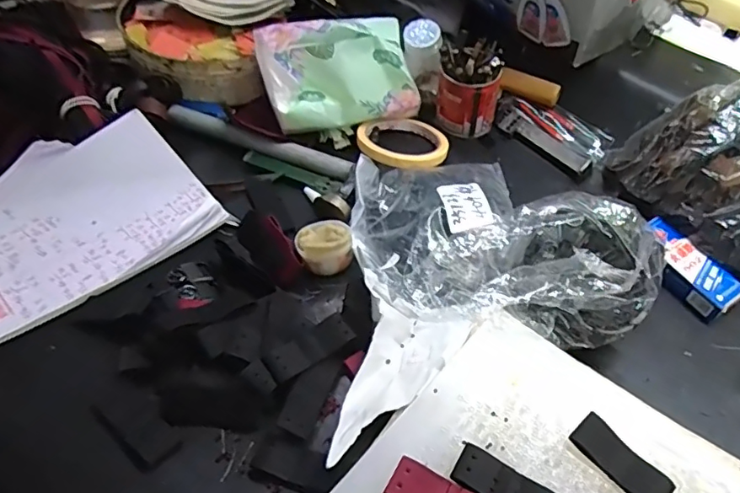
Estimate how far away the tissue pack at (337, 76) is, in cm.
55.8
